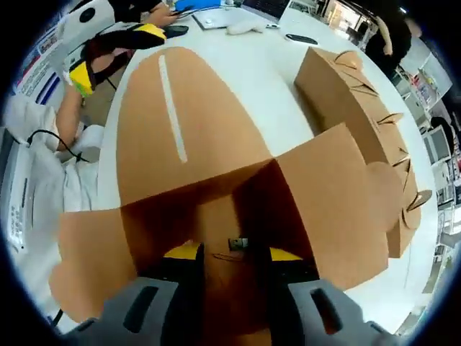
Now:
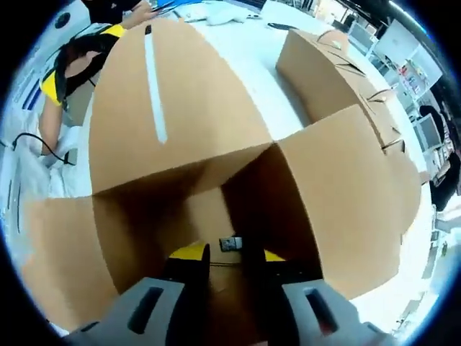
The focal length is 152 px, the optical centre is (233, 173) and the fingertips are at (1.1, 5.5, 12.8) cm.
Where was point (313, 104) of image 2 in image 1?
[326, 119]
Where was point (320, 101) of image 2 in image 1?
[333, 118]
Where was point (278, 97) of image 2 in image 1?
[292, 112]
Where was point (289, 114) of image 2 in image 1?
[303, 128]
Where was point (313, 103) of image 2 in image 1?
[326, 118]
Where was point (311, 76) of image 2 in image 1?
[326, 94]
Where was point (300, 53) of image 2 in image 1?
[318, 72]
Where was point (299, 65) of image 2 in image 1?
[315, 83]
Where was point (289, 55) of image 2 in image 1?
[307, 73]
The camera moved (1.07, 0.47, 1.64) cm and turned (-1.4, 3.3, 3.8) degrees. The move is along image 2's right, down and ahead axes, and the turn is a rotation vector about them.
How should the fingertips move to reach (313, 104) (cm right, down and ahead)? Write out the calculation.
Same point in image 1: (326, 119)
Lens distortion: too large to triangulate
Depth ≈ 16.1 cm
Right of the camera ≈ 10.3 cm
Down from the camera ≈ -8.9 cm
Offset = (right, down, depth) − fingertips = (10.3, -8.9, 16.1) − (1.1, 5.5, 12.8) = (9.2, -14.4, 3.3) cm
Between the fingers? no
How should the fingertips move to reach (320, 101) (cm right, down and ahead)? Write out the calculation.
Same point in image 1: (333, 118)
Lens distortion: too large to triangulate
Depth ≈ 14.6 cm
Right of the camera ≈ 10.6 cm
Down from the camera ≈ -8.8 cm
Offset = (right, down, depth) − fingertips = (10.6, -8.8, 14.6) − (1.1, 5.5, 12.8) = (9.5, -14.3, 1.8) cm
Between the fingers? no
